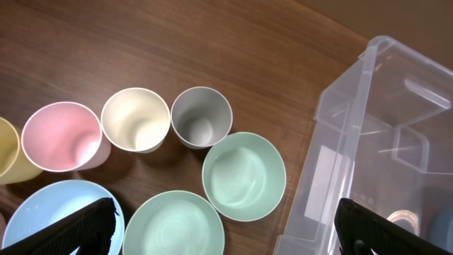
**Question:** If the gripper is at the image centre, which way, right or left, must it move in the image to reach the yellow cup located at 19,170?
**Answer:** Left.

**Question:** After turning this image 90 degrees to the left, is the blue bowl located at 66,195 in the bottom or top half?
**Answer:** Bottom.

